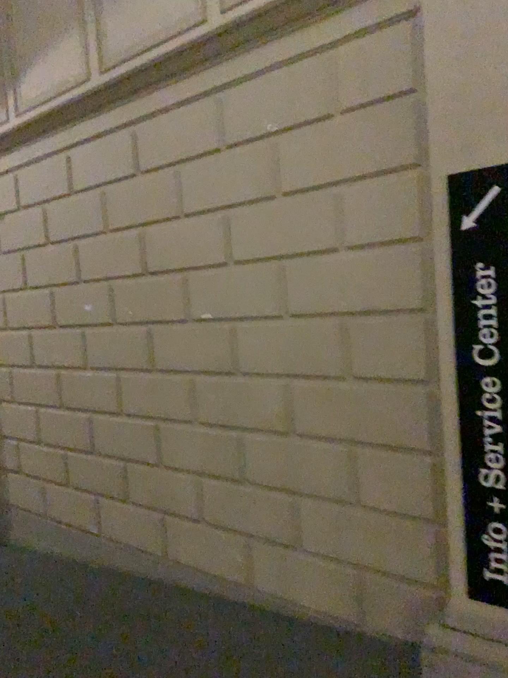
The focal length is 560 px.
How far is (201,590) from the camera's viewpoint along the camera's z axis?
3146mm

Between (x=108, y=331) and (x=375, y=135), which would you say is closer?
(x=375, y=135)

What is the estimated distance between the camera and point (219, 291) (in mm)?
2889

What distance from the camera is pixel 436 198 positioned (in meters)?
2.13

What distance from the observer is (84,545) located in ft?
12.8

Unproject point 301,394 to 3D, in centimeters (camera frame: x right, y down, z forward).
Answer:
(23, 29, 262)

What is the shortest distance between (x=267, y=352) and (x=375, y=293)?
25.2 inches

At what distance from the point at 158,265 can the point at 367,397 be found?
1441 mm

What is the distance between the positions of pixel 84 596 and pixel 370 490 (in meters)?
1.99

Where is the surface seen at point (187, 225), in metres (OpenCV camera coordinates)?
(-0.35, -0.57, 3.00)

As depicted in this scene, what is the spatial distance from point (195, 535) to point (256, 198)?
1.87 metres

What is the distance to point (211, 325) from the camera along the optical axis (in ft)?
9.66

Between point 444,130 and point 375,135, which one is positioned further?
point 375,135

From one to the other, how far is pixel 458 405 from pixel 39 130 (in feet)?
10.8

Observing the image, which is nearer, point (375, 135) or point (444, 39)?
point (444, 39)

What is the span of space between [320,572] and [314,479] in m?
0.44

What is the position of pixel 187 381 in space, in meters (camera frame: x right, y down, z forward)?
(-0.36, 0.27, 3.09)

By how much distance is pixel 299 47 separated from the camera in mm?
2486

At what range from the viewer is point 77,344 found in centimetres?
376

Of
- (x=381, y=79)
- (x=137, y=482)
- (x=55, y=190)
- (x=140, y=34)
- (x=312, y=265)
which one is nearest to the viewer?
(x=381, y=79)

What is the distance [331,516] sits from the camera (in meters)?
2.56

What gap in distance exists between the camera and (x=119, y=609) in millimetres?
3113

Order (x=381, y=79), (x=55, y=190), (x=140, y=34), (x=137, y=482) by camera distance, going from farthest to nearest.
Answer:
(x=55, y=190) > (x=137, y=482) > (x=140, y=34) > (x=381, y=79)
